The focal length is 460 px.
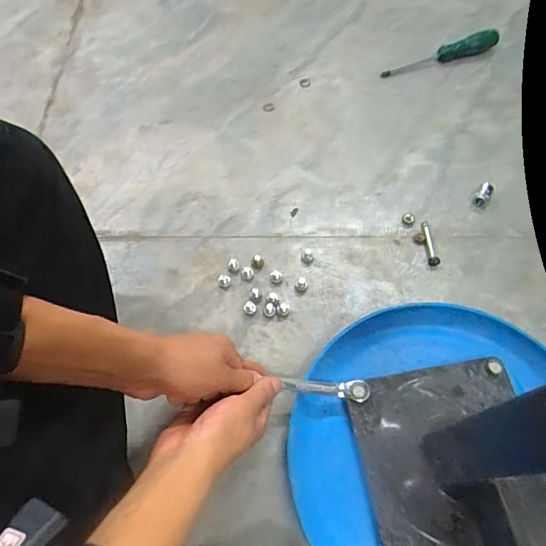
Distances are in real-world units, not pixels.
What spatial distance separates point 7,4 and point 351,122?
63.1 centimetres

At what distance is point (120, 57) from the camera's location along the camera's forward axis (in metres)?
0.701

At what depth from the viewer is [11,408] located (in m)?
0.283

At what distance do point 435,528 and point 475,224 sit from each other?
1.141ft

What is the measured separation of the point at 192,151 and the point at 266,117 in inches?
4.68

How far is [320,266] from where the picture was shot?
0.537 m

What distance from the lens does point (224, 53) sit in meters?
0.698

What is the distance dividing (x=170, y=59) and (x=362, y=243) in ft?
1.369

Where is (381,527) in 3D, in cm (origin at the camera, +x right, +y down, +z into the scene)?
(9.3, 21.8, 39.4)

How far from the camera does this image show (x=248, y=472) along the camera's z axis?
0.434 metres

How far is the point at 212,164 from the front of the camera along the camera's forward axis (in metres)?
0.604

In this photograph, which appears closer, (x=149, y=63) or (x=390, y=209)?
(x=390, y=209)

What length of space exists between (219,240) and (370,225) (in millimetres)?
186

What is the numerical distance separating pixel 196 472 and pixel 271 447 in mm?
139

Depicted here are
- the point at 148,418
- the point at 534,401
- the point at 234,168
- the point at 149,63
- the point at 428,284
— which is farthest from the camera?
the point at 149,63

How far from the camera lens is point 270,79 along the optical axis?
679 mm

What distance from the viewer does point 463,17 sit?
0.746 meters

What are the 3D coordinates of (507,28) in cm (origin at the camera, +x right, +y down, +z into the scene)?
(38.0, -39.6, 74.4)

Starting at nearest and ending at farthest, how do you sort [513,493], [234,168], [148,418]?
[513,493] → [148,418] → [234,168]

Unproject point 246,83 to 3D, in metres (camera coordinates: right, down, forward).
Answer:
(-0.039, -0.278, 0.672)

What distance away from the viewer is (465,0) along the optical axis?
76.4 cm

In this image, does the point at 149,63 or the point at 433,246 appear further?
the point at 149,63

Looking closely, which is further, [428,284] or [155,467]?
[428,284]
